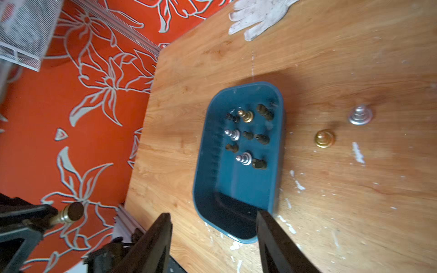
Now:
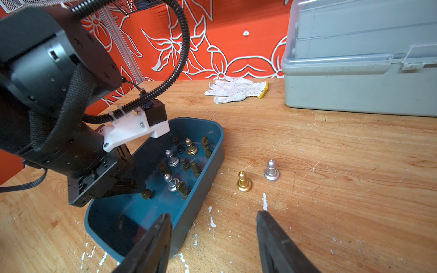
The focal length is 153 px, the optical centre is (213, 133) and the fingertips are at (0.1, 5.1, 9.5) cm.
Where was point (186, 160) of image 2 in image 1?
[248, 133]
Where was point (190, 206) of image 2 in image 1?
[277, 179]
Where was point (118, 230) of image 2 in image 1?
[221, 207]
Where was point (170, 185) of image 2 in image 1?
[243, 161]
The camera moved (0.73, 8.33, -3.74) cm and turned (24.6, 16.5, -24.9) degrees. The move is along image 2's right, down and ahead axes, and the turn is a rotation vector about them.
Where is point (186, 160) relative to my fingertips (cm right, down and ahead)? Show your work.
In image 1: (248, 133)
Lens distortion: small
Without the rotation = (248, 133) rotated by (-24.6, -16.5, 24.9) degrees = (187, 207)
Shift in y = 207 − 160 = 47 px
Pixels from centre = 207 − 133 = 74 px
Depth = (focal length × move down − pixels from centre × move ahead) / shift = (153 × 8.33 − 74 × (-3.74)) / 47 = (1274.49 − (-276.76)) / 47 = 1551.25 / 47 = 33.0 cm
Right of the camera ≈ -5.8 cm
Down from the camera ≈ 5.5 cm
Offset = (right, down, depth) − fingertips = (-5.8, 5.5, 33.0) − (0.1, 5.1, 9.5) = (-5.9, 0.4, 23.5) cm
Between the fingers? no
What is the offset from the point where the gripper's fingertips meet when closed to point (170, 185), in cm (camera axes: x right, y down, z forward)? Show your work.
In image 1: (243, 161)
Lens distortion: small
Without the rotation = (243, 161) rotated by (-24.6, -16.5, 24.9) degrees = (167, 241)
Shift in y = 241 − 185 = 56 px
Pixels from centre = 241 − 133 = 108 px
Depth = (focal length × move down − pixels from centre × move ahead) / shift = (153 × 8.33 − 108 × (-3.74)) / 56 = (1274.49 − (-403.92)) / 56 = 1678.41 / 56 = 30.0 cm
Right of the camera ≈ -8.5 cm
Down from the camera ≈ 9.5 cm
Offset = (right, down, depth) − fingertips = (-8.5, 9.5, 30.0) − (0.1, 5.1, 9.5) = (-8.6, 4.4, 20.5) cm
Between the fingers? no
